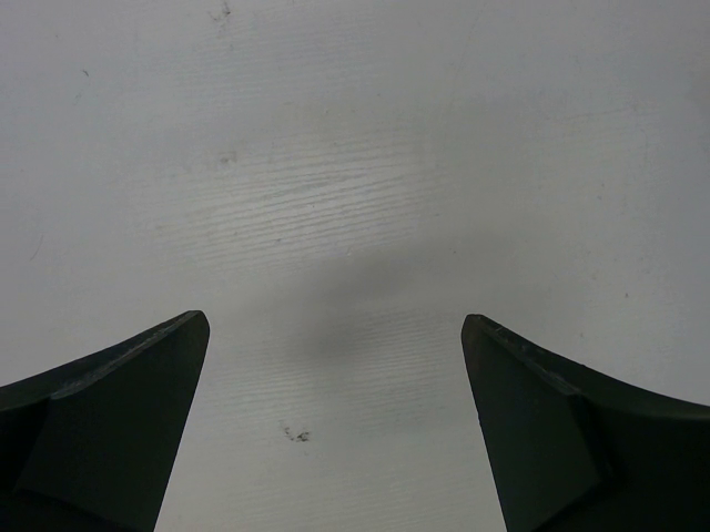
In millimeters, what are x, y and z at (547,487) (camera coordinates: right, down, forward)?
(40, 43, 87)

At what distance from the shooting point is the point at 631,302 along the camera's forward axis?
281 mm

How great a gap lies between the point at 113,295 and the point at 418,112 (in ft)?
0.742

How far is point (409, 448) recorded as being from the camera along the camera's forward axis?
0.937ft

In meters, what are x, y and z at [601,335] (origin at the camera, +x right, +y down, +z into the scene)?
(0.165, 0.041, 0.283)

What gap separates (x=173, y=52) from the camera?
26.6 centimetres

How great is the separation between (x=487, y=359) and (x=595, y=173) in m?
0.211

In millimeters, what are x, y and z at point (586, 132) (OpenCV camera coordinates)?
(150, -89, 273)

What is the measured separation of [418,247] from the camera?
0.277m

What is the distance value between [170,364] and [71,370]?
31 mm

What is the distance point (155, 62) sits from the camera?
0.266m

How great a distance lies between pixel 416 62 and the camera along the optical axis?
269 mm

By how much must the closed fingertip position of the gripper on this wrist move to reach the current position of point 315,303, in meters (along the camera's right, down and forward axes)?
(-0.017, 0.003, 0.129)

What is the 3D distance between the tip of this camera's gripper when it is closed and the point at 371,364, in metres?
0.140

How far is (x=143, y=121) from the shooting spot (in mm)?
269

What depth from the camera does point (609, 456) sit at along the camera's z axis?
6.6cm

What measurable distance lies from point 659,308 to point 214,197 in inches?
11.72

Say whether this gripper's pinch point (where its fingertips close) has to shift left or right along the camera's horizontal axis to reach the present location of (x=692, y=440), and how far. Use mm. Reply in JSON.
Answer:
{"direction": "right", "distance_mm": 46}

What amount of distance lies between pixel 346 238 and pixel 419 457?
0.152m

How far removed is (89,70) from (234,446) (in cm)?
25.5

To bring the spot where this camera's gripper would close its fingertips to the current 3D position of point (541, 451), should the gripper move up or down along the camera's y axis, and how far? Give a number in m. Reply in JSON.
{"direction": "down", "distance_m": 0.020}

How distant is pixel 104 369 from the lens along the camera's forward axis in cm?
9.3
